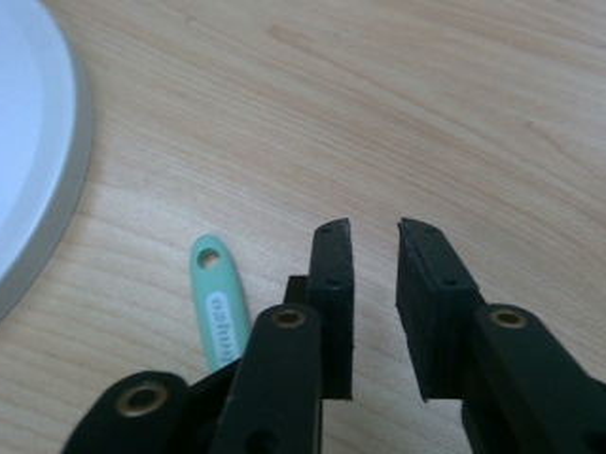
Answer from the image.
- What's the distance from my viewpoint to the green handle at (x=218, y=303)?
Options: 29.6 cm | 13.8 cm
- 13.8 cm
